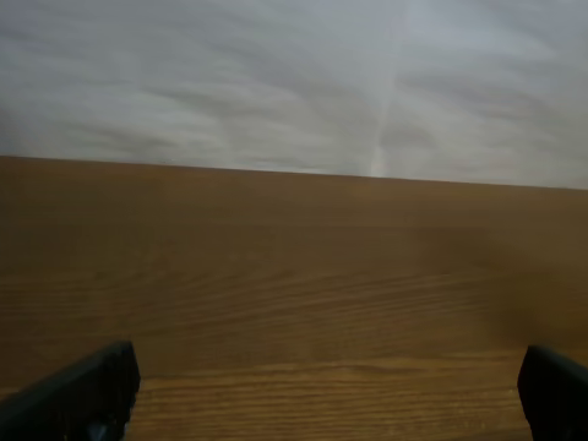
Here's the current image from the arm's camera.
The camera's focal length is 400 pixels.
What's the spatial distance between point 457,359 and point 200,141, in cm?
46.5 cm.
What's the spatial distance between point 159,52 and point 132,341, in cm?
39.1 cm.
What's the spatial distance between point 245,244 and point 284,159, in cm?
23.3 cm.
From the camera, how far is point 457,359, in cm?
33.3 cm.
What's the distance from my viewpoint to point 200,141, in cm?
61.3 cm.
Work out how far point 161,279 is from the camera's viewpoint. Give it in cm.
38.6 cm.
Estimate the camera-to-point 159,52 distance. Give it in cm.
54.0 cm.
